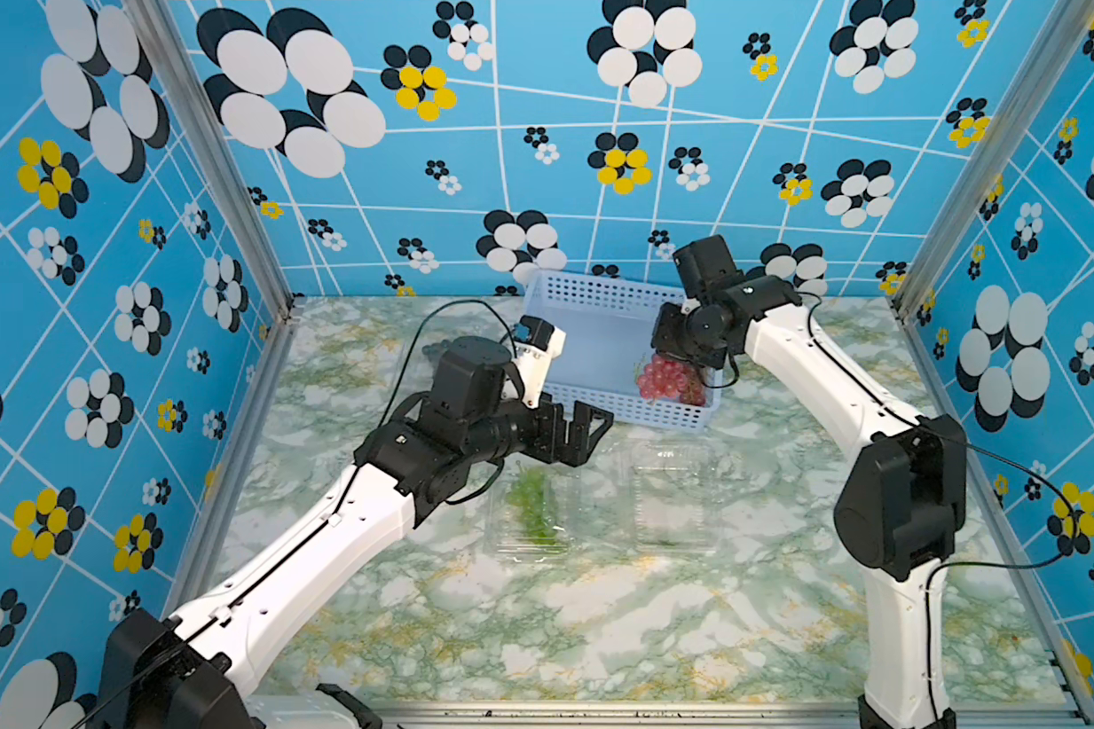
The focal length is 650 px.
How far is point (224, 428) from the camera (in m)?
1.084
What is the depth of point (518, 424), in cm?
66.3
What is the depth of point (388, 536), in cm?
52.8
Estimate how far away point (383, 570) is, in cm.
90.6
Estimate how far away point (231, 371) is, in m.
1.148
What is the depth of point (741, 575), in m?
0.899
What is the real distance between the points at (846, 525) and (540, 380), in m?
0.320
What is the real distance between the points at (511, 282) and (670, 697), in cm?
74.8
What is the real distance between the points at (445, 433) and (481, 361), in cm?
7.4
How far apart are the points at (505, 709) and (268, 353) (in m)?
0.768
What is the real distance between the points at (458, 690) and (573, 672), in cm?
14.5
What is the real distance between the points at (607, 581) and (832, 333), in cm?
61.9
